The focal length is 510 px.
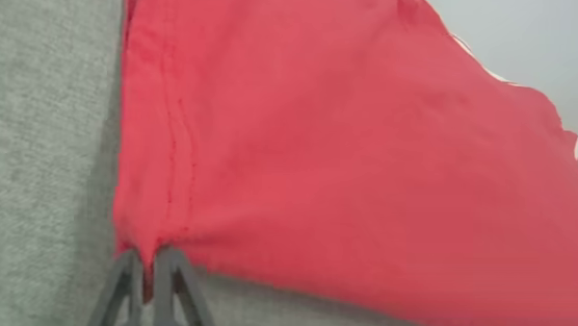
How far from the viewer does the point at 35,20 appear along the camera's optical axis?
0.468 ft

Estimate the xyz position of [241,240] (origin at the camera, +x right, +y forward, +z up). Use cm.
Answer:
(-1.2, 13.8, -2.0)

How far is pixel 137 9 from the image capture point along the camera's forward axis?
0.177 meters

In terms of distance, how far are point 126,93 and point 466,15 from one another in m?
0.642

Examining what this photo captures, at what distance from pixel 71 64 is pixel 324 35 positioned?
13.0cm

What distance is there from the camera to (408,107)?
0.249 meters

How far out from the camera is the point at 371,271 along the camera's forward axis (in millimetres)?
175

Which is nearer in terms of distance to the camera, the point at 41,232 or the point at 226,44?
the point at 41,232

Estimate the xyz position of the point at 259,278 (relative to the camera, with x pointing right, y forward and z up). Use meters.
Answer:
(-0.008, 0.144, -0.032)

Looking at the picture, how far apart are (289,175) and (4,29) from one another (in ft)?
0.320

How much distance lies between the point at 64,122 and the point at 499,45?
71.9 centimetres

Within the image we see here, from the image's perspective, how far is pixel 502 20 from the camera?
2.417 ft

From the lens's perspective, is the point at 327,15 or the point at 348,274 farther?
the point at 327,15

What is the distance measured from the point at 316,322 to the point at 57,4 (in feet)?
0.414

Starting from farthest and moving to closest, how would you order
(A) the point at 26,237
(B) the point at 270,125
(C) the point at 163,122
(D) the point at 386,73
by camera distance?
(D) the point at 386,73
(B) the point at 270,125
(C) the point at 163,122
(A) the point at 26,237

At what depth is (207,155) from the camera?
5.99 inches

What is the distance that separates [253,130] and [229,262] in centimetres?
5.4

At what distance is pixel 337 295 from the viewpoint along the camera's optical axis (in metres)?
0.163

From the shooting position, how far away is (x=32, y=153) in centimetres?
11.7

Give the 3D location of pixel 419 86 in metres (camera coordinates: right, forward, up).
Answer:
(0.057, 0.266, 0.034)

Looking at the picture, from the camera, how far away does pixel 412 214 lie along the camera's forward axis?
20.8 centimetres

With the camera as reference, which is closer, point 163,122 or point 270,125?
point 163,122

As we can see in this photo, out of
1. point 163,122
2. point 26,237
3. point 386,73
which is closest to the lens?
point 26,237
